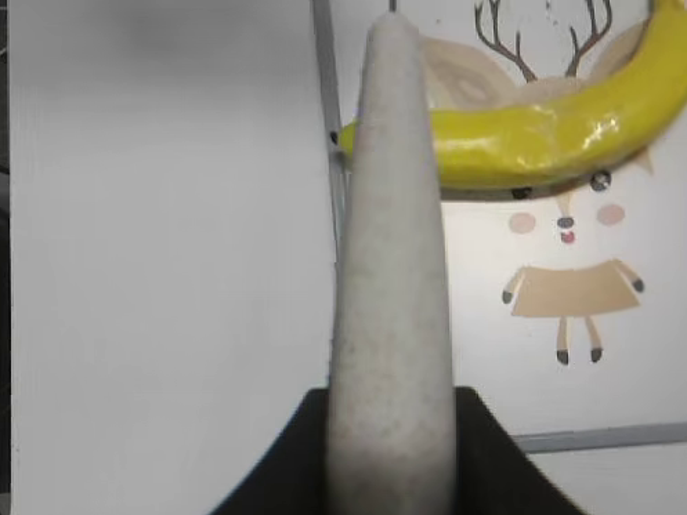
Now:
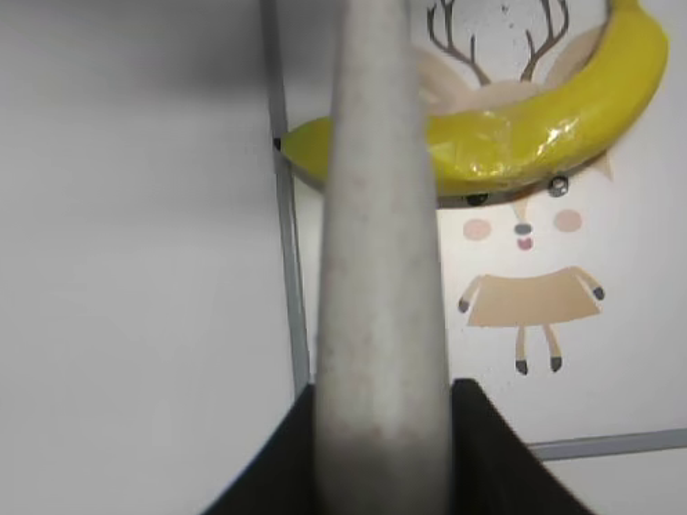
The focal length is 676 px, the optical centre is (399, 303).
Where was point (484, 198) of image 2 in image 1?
[529, 191]
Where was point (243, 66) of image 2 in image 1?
[294, 61]
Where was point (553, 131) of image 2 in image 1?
[599, 125]
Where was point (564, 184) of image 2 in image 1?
[606, 178]
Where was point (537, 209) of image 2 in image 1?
[579, 203]
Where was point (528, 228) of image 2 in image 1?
[571, 222]
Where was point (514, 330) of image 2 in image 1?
[556, 321]
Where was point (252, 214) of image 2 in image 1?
[300, 204]
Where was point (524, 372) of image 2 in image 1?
[565, 362]
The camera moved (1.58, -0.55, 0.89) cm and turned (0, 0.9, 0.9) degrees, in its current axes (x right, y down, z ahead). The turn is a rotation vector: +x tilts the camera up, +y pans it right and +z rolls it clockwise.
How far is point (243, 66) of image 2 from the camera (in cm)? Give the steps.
Match in image 1: (294, 61)
Lens distortion: small
With the camera's turn undone = (294, 61) rotated by (0, -0.9, -0.9) degrees = (279, 62)
Shift in x = 279 − 243 = 36 px
Pixels from centre = 279 − 399 = -120 px
Depth = (focal length × move right − pixels from centre × move ahead) ÷ shift = (676 × 1.58 − (-120) × 0.89) ÷ 36 = (1068.08 − (-106.8)) ÷ 36 = 1174.88 ÷ 36 = 32.6 cm
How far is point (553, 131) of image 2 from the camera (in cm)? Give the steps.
Match in image 1: (599, 125)
Lens distortion: small
With the camera's turn undone = (599, 125) rotated by (0, -0.9, -0.9) degrees = (585, 123)
Shift in x = 585 − 553 = 32 px
Pixels from centre = 585 − 399 = 186 px
Depth = (focal length × move right − pixels from centre × move ahead) ÷ shift = (676 × 1.58 − 186 × 0.89) ÷ 32 = (1068.08 − 165.54) ÷ 32 = 902.54 ÷ 32 = 28.2 cm
